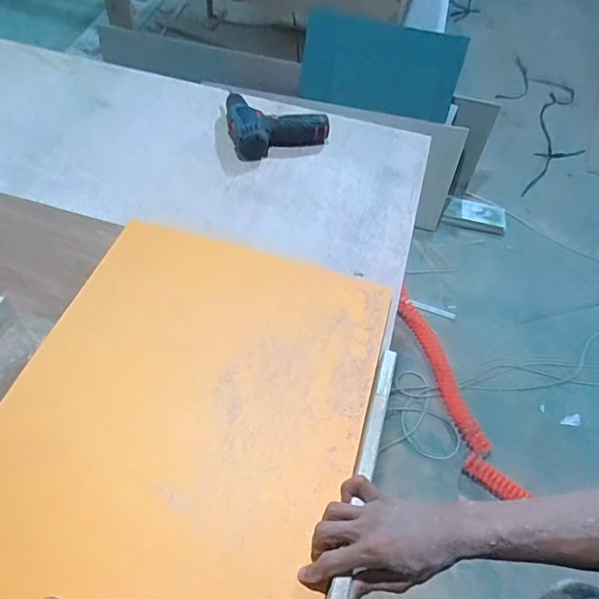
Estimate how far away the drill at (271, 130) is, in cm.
97.5
